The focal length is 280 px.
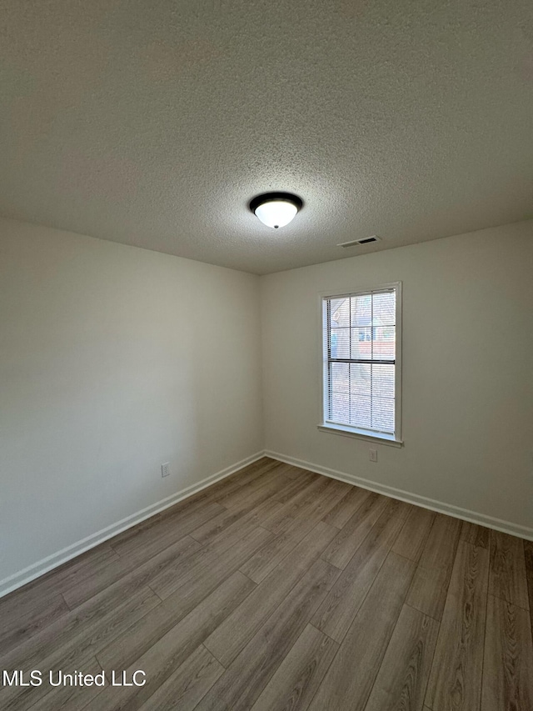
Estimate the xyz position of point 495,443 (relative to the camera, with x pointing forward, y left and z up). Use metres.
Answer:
(2.36, -1.92, -0.73)

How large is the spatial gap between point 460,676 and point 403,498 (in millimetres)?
1536

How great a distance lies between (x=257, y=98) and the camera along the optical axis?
1.04 metres

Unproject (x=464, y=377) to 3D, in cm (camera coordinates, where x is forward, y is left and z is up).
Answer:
(247, -173, -19)

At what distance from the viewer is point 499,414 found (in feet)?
7.65

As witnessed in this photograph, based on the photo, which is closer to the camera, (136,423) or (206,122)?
(206,122)

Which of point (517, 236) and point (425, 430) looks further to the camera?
point (425, 430)

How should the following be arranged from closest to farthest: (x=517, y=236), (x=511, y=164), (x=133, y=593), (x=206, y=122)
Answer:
(x=206, y=122), (x=511, y=164), (x=133, y=593), (x=517, y=236)

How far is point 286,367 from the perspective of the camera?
12.0 ft

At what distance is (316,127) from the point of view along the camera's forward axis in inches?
46.6

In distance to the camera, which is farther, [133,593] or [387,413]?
[387,413]

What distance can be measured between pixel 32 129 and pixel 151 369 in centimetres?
189

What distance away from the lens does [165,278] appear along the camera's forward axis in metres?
2.79

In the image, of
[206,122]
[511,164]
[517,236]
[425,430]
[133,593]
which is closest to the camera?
[206,122]

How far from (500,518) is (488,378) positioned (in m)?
1.17

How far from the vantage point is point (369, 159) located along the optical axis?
141 cm

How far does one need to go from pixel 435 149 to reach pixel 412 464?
8.41 feet

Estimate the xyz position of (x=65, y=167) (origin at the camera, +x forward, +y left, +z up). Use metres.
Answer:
(1.41, 1.01, 0.94)

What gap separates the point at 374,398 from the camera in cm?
303

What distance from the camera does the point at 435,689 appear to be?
1292mm

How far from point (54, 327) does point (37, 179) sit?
1.01 meters

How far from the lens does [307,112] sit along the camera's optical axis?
1.10 meters

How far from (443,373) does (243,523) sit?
2250 mm
